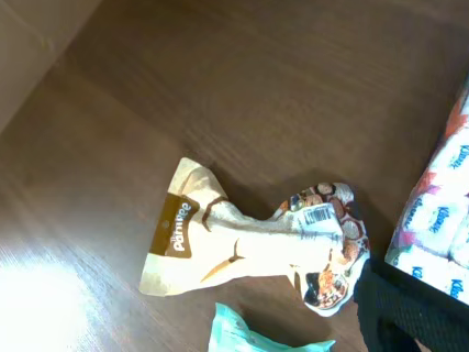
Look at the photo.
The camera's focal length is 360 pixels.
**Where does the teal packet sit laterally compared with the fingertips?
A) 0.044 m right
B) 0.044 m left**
A)

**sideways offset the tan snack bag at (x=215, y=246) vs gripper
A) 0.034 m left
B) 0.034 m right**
B)

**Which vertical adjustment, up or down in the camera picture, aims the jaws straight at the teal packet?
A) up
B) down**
B)

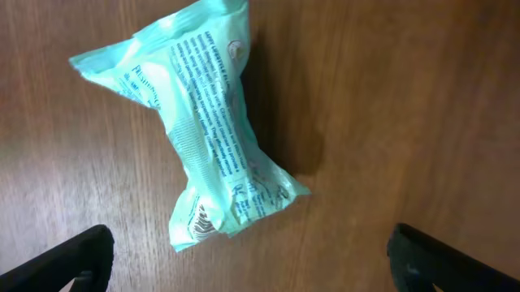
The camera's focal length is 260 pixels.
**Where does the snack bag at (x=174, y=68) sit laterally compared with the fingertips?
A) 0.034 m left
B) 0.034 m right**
A)

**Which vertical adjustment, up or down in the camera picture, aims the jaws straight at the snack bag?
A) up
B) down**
A)

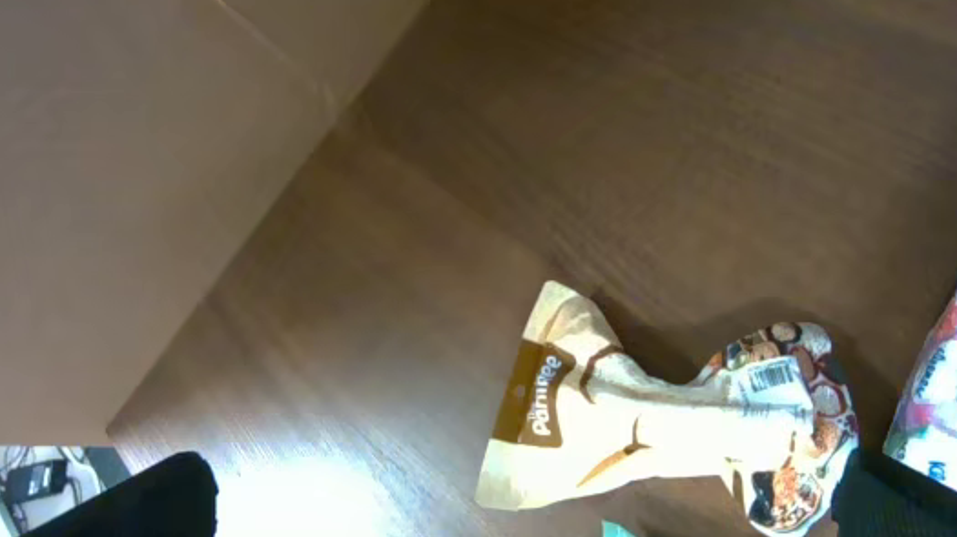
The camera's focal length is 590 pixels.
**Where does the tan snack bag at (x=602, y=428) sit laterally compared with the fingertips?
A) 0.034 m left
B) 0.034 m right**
B)

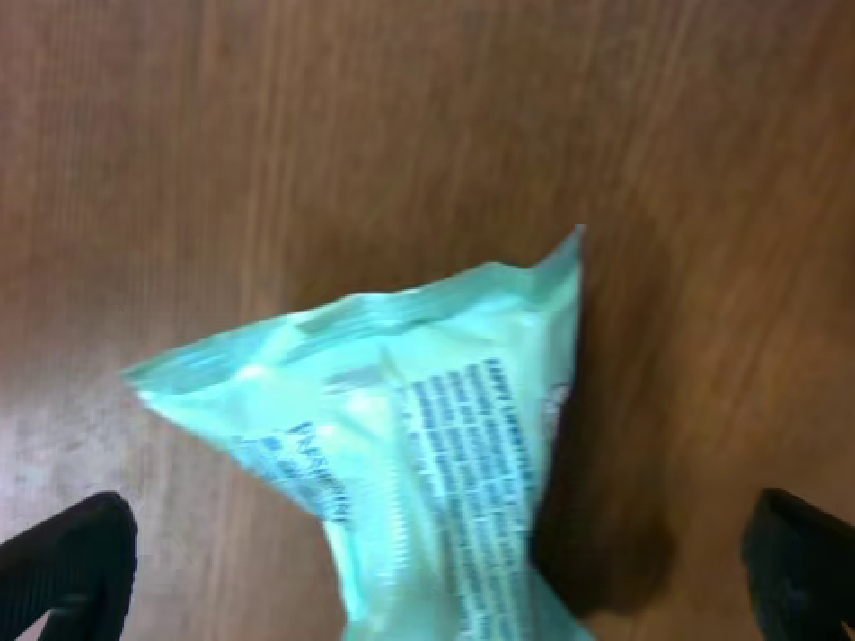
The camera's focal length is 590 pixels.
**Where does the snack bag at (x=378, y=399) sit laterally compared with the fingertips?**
0.012 m left

